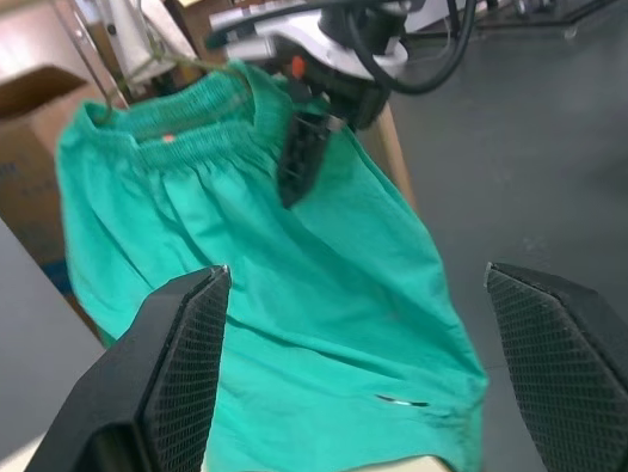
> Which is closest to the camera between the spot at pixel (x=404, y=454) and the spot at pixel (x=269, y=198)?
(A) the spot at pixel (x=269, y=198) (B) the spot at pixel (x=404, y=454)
(B) the spot at pixel (x=404, y=454)
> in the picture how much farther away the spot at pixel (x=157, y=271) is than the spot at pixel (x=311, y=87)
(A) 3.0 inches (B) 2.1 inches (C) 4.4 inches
(A) 3.0 inches
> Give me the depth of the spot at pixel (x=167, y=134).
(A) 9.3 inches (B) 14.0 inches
(B) 14.0 inches
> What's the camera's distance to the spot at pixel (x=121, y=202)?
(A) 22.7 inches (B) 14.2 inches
(B) 14.2 inches
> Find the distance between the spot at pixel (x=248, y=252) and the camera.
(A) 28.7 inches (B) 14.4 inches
(B) 14.4 inches
